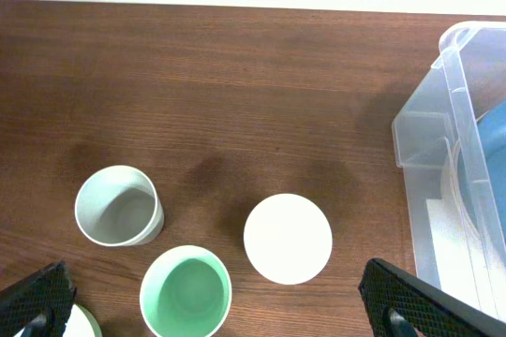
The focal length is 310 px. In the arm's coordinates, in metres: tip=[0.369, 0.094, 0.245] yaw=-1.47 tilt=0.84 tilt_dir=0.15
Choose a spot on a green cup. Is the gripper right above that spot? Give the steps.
Green cup: pixel (185, 292)
Where the gripper would land: (229, 285)
Offset right in the image ≈ -0.050 m
Offset up in the image ≈ -0.006 m
Image right, in the arm's axes = (cos(yaw), sin(yaw)) = (cos(-1.47), sin(-1.47)) = (0.101, -0.995)
Image up, in the arm's axes = (-sin(yaw), cos(yaw)) = (0.995, 0.101)
Move = offset right × image right + offset up × image up = -0.050 × (0.101, -0.995) + (-0.006) × (0.995, 0.101) = (-0.011, 0.049) m
New position = tip + move = (0.369, 0.094) + (-0.011, 0.049) = (0.358, 0.143) m
Distance to move = √((-0.011)² + 0.049²) = 0.050 m
Lined up (within 0.02 m)? 0.050 ≥ 0.02, so no
